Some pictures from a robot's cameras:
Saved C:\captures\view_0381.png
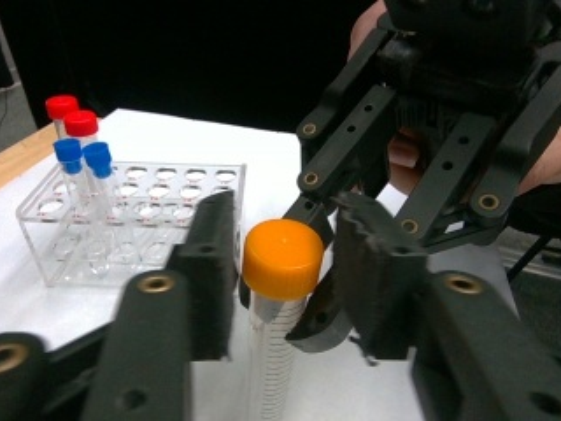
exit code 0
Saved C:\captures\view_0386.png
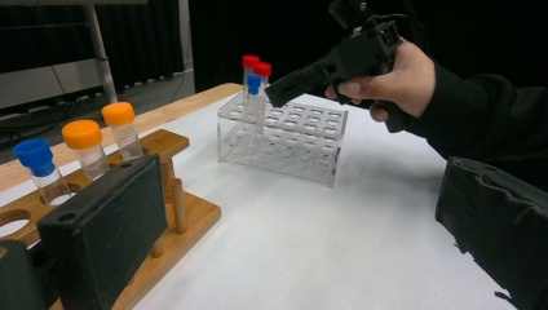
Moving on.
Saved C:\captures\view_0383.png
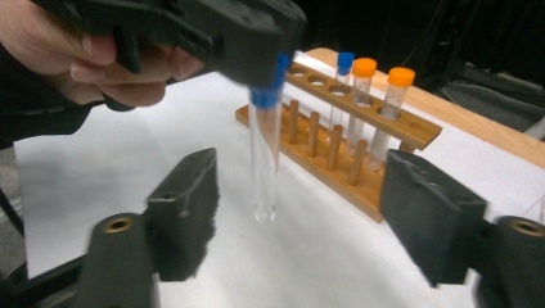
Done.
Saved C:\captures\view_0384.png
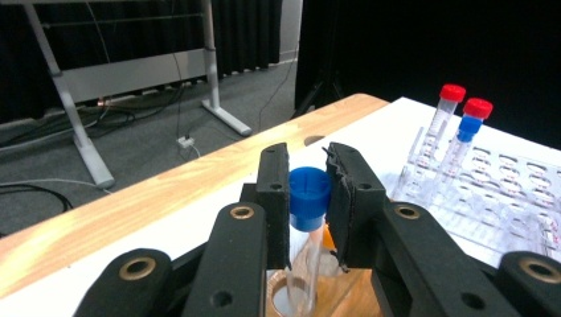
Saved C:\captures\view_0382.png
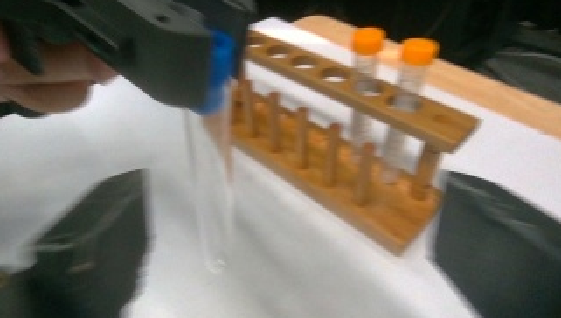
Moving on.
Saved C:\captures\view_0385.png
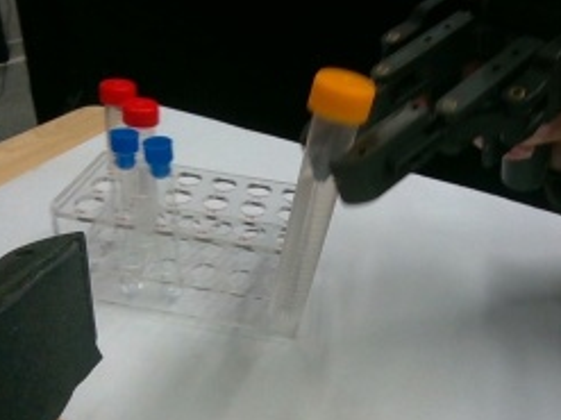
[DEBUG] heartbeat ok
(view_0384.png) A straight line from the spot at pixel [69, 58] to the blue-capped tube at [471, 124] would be 1880 mm long.
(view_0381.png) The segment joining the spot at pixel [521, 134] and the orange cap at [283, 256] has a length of 80 mm.
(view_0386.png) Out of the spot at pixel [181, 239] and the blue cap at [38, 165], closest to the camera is the blue cap at [38, 165].
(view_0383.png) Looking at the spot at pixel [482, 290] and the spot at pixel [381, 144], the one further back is the spot at pixel [381, 144].
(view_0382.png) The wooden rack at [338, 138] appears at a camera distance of 277 mm.
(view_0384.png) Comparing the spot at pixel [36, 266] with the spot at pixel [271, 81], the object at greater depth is the spot at pixel [271, 81].
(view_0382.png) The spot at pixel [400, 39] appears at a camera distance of 1560 mm.
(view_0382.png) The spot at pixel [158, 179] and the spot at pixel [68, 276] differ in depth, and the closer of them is the spot at pixel [68, 276].
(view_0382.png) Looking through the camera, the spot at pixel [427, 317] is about 243 mm away.
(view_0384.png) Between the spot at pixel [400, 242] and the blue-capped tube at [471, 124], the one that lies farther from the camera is the blue-capped tube at [471, 124].
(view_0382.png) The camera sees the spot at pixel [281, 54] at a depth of 344 mm.
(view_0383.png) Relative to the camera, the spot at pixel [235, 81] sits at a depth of 102 mm.
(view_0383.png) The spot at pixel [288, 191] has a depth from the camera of 307 mm.
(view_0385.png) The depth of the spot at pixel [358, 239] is 422 mm.
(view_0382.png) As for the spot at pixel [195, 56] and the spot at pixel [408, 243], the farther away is the spot at pixel [408, 243].
